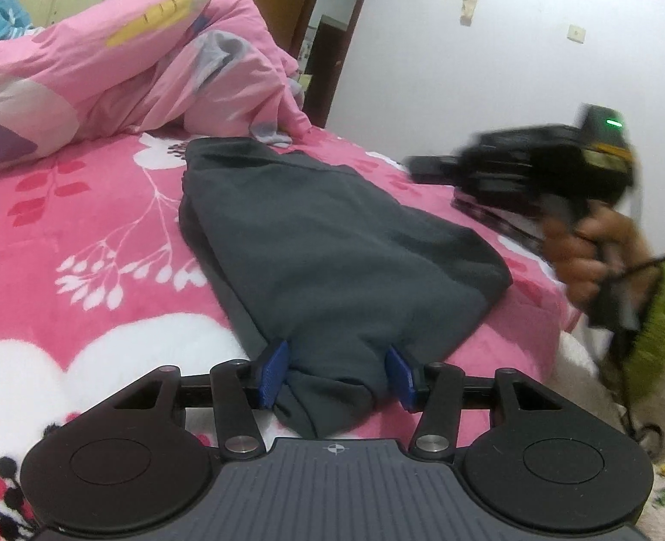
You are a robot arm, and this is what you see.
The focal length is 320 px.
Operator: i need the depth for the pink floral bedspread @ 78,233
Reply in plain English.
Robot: The depth is 0.191 m.
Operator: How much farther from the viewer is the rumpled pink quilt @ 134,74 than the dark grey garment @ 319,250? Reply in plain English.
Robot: Approximately 0.212 m.
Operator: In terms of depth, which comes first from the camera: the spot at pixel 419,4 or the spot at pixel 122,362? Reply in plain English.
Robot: That would be the spot at pixel 122,362.
